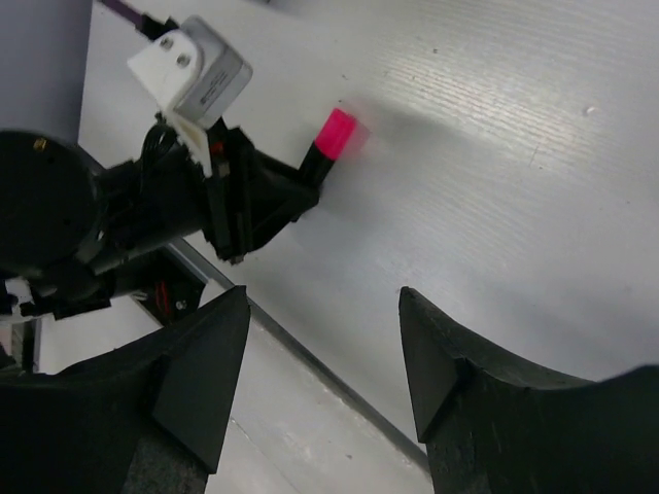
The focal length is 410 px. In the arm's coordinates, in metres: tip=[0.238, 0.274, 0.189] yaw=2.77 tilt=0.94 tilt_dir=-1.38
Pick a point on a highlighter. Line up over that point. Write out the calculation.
Highlighter: at (332, 139)
Going straight down, the gripper lands at: (474, 248)
Error right in the picture ≈ -0.107 m
Error up in the picture ≈ 0.080 m
Picture right, in the arm's axes = (cos(yaw), sin(yaw)) = (cos(2.77), sin(2.77)) = (-0.932, 0.363)
Picture up, in the arm's axes = (-sin(yaw), cos(yaw)) = (-0.363, -0.932)
Move = error right × picture right + error up × picture up = -0.107 × (-0.932, 0.363) + 0.080 × (-0.363, -0.932) = (0.071, -0.113) m
Target = tip + move = (0.238, 0.274) + (0.071, -0.113) = (0.309, 0.161) m
Length of the move = √(0.071² + (-0.113)²) = 0.133 m
Already lined up (within 0.02 m)? 0.133 ≥ 0.02, so no
